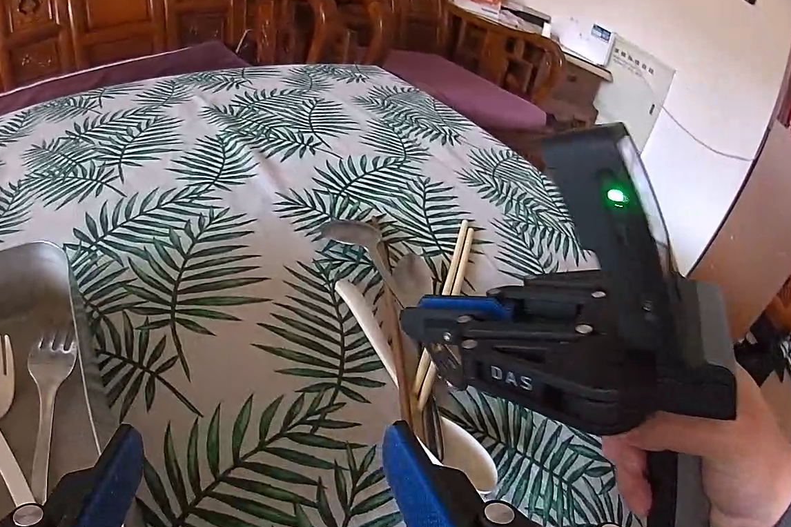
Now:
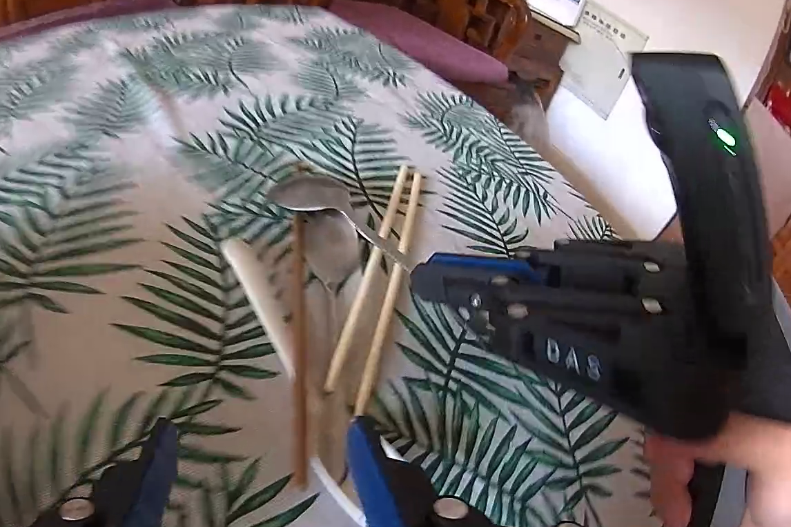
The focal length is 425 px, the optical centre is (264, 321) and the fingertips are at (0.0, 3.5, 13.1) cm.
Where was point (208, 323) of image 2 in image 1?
[329, 345]
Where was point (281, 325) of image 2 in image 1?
[386, 347]
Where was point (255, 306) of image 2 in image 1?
[365, 333]
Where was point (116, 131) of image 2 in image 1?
[225, 183]
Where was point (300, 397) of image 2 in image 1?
[404, 401]
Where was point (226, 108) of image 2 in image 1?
[316, 167]
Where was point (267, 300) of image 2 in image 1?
[374, 328]
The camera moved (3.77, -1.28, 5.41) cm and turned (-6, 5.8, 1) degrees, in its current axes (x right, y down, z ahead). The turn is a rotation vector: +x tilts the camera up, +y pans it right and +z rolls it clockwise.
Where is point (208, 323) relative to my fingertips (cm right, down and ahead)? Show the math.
Match in image 1: (329, 345)
Lens distortion: small
Corrected for the turn = (329, 345) rotated by (6, -5.8, -1) degrees = (285, 300)
Parallax in x = 285 - 208 = 77 px
Pixels from centre = 285 - 264 = 21 px
Depth = (focal length * move right - pixels from centre * move ahead) / parallax = (425 * 3.77 - 21 * 5.41) / 77 = (1602.25 - 113.61) / 77 = 1488.64 / 77 = 19.3 cm
Right of the camera = (x - centre x) * depth / focal length = (208 - 264) * 19.3 / 425 = -2.5 cm
Down from the camera = (y - centre y) * depth / focal length = (323 - 321) * 19.3 / 425 = 0.1 cm
Offset = (right, down, depth) - fingertips = (-2.5, 0.1, 19.3) - (0.0, 3.5, 13.1) = (-2.5, -3.4, 6.2) cm
Between the fingers? no
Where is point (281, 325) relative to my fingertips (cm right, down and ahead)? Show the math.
Match in image 1: (386, 347)
Lens distortion: small
Corrected for the turn = (386, 347) rotated by (6, -5.8, -1) degrees = (341, 301)
Parallax in x = 341 - 281 = 60 px
Pixels from centre = 341 - 264 = 77 px
Depth = (focal length * move right - pixels from centre * move ahead) / parallax = (425 * 3.77 - 77 * 5.41) / 60 = (1602.25 - 416.57) / 60 = 1185.68 / 60 = 19.8 cm
Right of the camera = (x - centre x) * depth / focal length = (281 - 264) * 19.8 / 425 = 0.8 cm
Down from the camera = (y - centre y) * depth / focal length = (325 - 321) * 19.8 / 425 = 0.2 cm
Offset = (right, down, depth) - fingertips = (0.8, 0.2, 19.8) - (0.0, 3.5, 13.1) = (0.8, -3.3, 6.7) cm
Between the fingers? no
